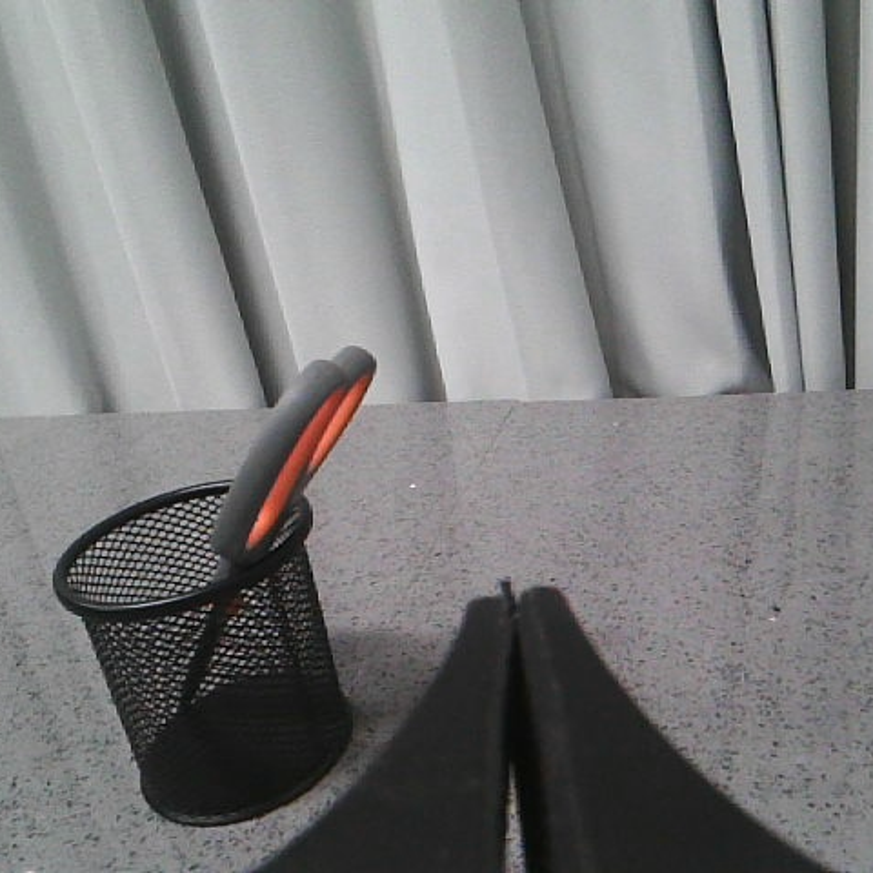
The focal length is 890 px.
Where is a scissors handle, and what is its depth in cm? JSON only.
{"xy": [319, 404], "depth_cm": 25.2}
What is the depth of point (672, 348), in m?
0.673
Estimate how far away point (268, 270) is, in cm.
71.2
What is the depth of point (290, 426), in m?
0.250
